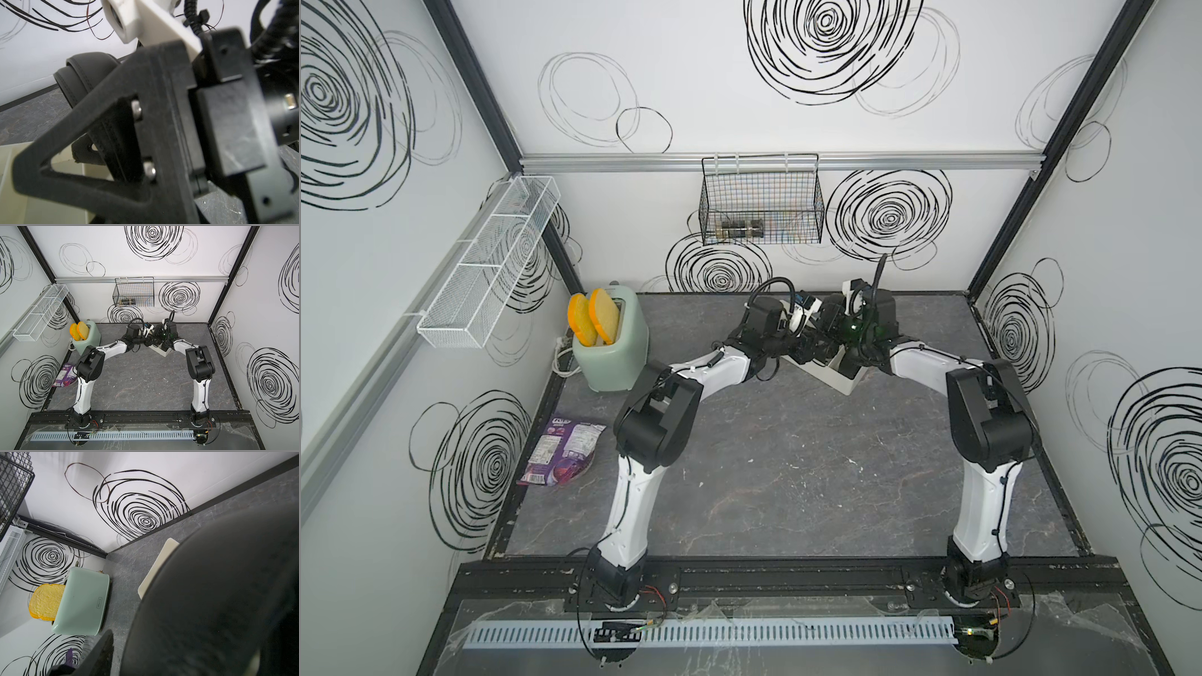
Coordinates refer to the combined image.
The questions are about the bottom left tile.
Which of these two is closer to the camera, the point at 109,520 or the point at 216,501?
the point at 216,501

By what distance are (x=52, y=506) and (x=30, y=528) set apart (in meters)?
0.23

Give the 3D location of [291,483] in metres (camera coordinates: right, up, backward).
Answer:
(0.204, 0.108, -0.189)

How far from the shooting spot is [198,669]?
0.06 metres

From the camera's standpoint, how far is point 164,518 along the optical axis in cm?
41.9

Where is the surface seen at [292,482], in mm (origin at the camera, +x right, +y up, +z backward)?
(205, 110, -188)

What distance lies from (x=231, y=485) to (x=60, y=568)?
2.713 ft

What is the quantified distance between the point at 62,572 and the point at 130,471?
0.65 m

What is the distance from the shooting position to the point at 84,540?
71.7cm

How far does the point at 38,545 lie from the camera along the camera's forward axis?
0.63 meters

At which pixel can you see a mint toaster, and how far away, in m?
(83, 599), 0.519 m

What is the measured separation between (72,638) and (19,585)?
0.35 meters

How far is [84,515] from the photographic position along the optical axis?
0.51 m

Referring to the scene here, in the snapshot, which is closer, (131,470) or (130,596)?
(131,470)

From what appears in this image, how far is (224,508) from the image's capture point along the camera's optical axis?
0.27m

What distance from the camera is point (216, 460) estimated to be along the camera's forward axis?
0.26 meters

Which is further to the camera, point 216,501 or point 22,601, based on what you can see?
point 22,601

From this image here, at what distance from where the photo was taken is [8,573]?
0.52 metres
